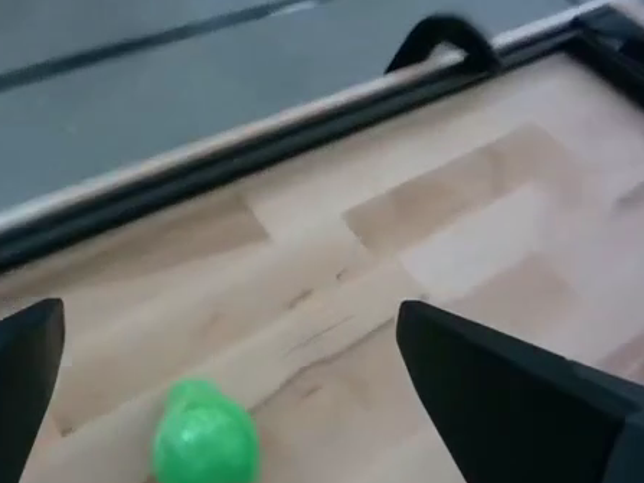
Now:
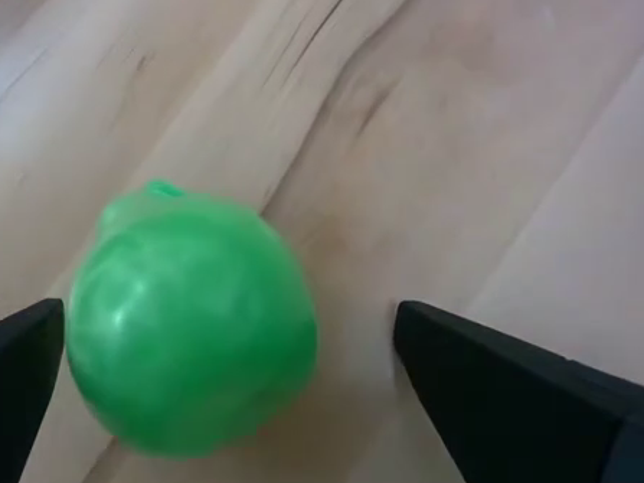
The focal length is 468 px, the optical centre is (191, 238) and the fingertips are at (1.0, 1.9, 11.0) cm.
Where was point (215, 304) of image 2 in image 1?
[226, 448]
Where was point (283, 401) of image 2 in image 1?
out of view
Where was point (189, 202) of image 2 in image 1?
[223, 397]
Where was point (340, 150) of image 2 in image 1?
[291, 403]
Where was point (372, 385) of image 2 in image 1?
out of view
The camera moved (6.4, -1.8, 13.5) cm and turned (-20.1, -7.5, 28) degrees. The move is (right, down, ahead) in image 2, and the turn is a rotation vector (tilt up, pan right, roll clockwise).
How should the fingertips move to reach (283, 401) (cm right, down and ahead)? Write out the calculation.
Same point in image 1: out of view, so can't triangulate
Estimated depth ≈ 9.2 cm
Right of the camera = (x - centre x) · depth / focal length = (283 - 191) · 9.2 / 468 = 1.8 cm
Down from the camera = (y - centre y) · depth / focal length = (401 - 238) · 9.2 / 468 = 3.2 cm
From the fingertips = (right, down, depth) - fingertips = (1.8, 3.2, 9.2) - (1.0, 1.9, 11.0) = (0.8, 1.3, -1.8) cm
Between the fingers? yes
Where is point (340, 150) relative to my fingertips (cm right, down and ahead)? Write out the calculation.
Same point in image 1: (291, 403)
Lens distortion: small, but the shift is too small to rely on once the turn is undone
Estimated depth ≈ 12.4 cm
Right of the camera = (x - centre x) · depth / focal length = (340 - 191) · 12.4 / 468 = 3.9 cm
Down from the camera = (y - centre y) · depth / focal length = (150 - 238) · 12.4 / 468 = -2.3 cm
From the fingertips = (right, down, depth) - fingertips = (3.9, -2.3, 12.4) - (1.0, 1.9, 11.0) = (2.9, -4.2, 1.4) cm
Between the fingers? no
